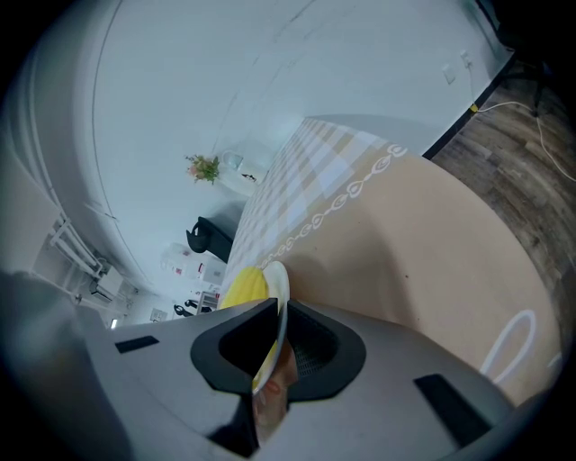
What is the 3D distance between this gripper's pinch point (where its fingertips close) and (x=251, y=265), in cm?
19.3

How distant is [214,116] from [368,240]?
80.3 centimetres

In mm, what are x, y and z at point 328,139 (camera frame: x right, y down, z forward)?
(75, -163, 209)

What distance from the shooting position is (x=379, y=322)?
0.201 ft

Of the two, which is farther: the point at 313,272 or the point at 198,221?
the point at 198,221

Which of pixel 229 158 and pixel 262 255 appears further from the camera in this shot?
pixel 229 158

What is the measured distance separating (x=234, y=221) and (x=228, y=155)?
1.863 ft

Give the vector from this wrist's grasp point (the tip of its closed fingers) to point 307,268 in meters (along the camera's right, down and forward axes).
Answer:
(0.029, -0.015, 0.028)

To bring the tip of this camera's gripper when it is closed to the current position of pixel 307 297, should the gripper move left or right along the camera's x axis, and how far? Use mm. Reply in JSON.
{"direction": "right", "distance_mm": 27}

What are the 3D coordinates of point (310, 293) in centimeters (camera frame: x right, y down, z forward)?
(2.2, 5.7, 11.8)

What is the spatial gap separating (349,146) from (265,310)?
0.652ft

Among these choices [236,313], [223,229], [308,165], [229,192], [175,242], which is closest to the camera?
[236,313]

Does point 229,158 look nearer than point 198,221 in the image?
Yes

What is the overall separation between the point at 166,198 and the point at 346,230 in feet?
4.023

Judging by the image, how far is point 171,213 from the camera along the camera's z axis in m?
0.951

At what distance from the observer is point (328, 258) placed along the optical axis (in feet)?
0.383

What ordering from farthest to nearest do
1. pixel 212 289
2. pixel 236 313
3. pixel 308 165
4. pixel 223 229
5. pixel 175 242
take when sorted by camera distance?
pixel 212 289, pixel 175 242, pixel 223 229, pixel 308 165, pixel 236 313

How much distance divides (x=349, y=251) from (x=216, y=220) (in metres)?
1.103

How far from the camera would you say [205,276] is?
1293 millimetres

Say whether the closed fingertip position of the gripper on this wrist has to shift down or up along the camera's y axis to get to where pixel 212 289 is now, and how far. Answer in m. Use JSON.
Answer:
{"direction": "down", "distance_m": 0.633}

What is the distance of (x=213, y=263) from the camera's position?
141.5cm

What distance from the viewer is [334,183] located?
0.149 m

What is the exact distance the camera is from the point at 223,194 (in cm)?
83.8

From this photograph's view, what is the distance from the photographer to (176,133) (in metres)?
0.524

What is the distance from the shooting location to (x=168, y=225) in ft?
3.455

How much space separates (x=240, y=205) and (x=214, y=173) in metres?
0.324

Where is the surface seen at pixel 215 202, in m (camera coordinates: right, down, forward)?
(-0.494, -0.203, 0.886)
